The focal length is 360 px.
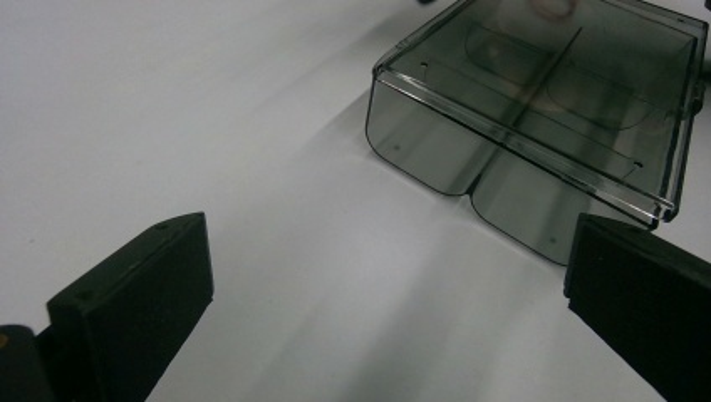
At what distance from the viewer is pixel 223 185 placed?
0.572ft

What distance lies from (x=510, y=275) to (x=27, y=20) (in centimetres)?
32.2

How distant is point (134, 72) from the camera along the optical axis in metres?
0.214

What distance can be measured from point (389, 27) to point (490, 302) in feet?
0.731

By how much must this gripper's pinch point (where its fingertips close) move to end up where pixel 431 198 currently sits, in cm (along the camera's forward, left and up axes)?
(7.3, -2.9, 0.8)

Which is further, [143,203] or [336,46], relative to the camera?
[336,46]

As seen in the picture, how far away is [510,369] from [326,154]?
0.424 ft

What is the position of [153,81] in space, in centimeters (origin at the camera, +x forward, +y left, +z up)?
(21.1, 11.7, 7.0)

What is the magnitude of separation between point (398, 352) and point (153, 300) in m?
0.097

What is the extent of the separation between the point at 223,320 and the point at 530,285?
0.432ft

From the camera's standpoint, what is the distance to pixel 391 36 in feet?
0.906

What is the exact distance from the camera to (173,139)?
187mm

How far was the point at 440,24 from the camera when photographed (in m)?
0.204

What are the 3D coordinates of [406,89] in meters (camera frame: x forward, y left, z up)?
(0.170, -0.025, 0.052)

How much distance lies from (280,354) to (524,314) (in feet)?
0.334

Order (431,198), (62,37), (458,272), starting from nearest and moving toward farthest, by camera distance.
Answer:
(458,272), (431,198), (62,37)

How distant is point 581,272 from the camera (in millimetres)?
81

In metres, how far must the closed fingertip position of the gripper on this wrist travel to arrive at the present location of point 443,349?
0.064

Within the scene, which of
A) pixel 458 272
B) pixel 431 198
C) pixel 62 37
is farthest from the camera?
pixel 62 37

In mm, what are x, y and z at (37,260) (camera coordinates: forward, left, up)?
(142, 125, -24)

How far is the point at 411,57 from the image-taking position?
18.0 cm

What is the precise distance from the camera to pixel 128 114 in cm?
19.3

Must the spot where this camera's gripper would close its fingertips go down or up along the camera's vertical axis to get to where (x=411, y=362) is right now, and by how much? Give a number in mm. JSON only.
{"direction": "down", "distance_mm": 55}

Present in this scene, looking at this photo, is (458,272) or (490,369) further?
(458,272)

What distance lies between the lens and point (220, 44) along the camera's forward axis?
24.1 cm

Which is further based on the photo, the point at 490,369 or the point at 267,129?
the point at 267,129

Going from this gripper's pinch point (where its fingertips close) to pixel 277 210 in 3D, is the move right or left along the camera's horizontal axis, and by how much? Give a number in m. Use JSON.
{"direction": "left", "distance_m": 0.046}
